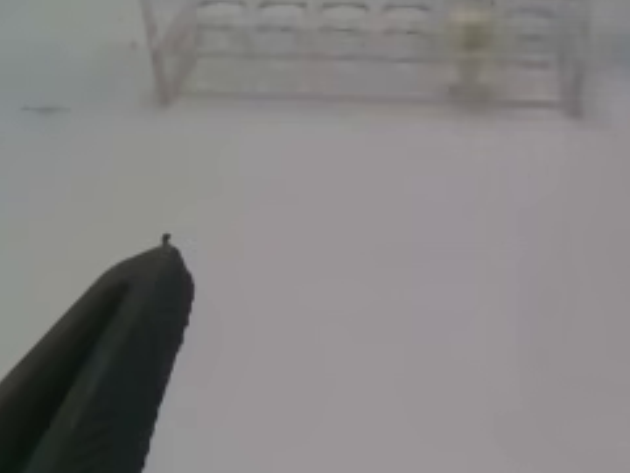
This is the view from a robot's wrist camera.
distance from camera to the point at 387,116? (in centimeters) 47.8 centimeters
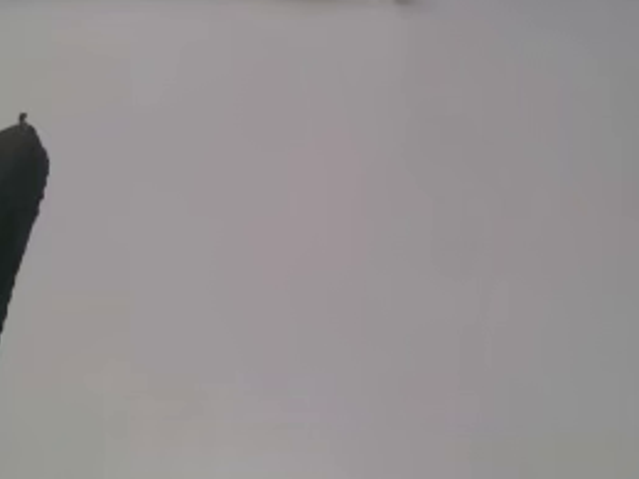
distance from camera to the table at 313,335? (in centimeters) 29.8 centimeters
